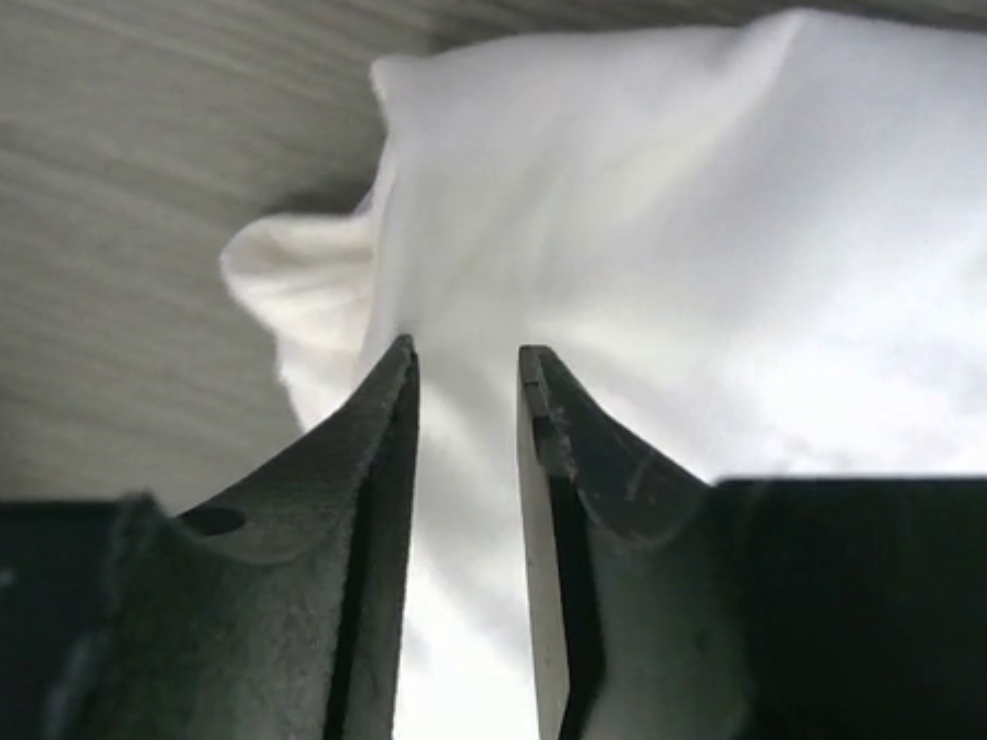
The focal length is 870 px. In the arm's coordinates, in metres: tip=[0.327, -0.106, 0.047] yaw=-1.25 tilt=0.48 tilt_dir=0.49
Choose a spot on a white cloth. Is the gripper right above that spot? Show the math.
White cloth: at (814, 242)
Spot straight below the gripper: (480, 328)
Gap right in the picture ≈ 0.057 m
Gap up in the picture ≈ 0.021 m
Picture right, in the arm's axes = (cos(yaw), sin(yaw)) = (cos(-1.25), sin(-1.25)) = (0.315, -0.949)
Picture up, in the arm's axes = (-sin(yaw), cos(yaw)) = (0.949, 0.315)
Move = gap right × picture right + gap up × picture up = 0.057 × (0.315, -0.949) + 0.021 × (0.949, 0.315) = (0.038, -0.047) m
Target = tip + move = (0.327, -0.106) + (0.038, -0.047) = (0.365, -0.153) m
Distance to move = √(0.038² + (-0.047)²) = 0.060 m
Lined up (within 0.02 m)? 0.060 ≥ 0.02, so no
